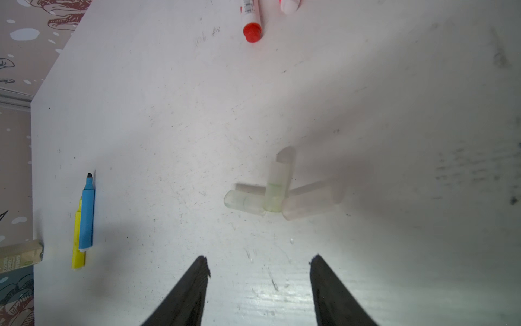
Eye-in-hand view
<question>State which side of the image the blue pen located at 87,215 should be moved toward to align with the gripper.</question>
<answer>right</answer>
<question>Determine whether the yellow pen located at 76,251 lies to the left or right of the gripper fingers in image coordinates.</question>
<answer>left</answer>
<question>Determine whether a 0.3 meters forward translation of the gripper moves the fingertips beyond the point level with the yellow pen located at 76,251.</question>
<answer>yes</answer>
